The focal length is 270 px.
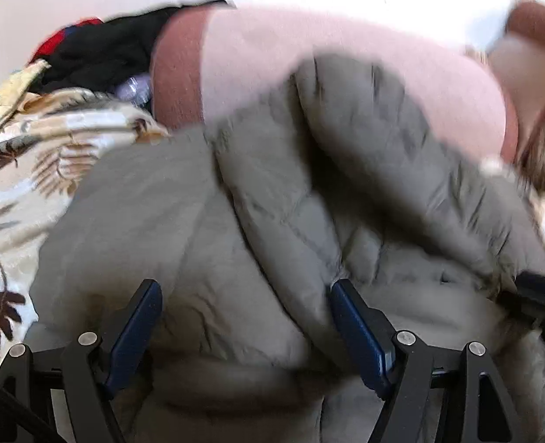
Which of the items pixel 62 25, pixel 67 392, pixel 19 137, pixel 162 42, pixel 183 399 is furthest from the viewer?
pixel 62 25

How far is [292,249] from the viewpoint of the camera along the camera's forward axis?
0.126 m

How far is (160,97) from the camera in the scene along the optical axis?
15.58 inches

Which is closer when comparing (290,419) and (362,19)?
(290,419)

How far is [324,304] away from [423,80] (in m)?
0.449

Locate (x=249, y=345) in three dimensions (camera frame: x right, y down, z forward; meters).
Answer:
(-0.010, 0.056, 0.113)

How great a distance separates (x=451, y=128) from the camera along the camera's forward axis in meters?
0.396

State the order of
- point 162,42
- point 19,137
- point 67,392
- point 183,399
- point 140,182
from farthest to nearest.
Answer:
point 162,42, point 19,137, point 140,182, point 183,399, point 67,392

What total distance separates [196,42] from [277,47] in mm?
129

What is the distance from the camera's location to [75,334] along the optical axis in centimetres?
11.0

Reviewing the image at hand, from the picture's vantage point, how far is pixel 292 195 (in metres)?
0.142

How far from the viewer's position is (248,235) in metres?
0.139

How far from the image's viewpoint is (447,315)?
0.105m

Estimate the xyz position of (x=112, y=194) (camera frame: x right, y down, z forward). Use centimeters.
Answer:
(-10.9, -1.8, 16.1)

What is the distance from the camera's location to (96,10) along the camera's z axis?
434 millimetres

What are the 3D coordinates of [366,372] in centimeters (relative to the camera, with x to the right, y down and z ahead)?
(3.0, 4.7, 7.2)

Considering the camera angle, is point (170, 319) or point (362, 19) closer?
point (170, 319)

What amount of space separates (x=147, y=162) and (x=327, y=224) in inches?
5.82

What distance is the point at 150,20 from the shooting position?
405 millimetres

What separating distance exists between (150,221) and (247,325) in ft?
0.266

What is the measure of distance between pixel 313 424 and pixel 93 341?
0.372ft

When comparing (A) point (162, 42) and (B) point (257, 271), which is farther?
(A) point (162, 42)

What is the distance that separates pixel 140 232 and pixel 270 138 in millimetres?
95
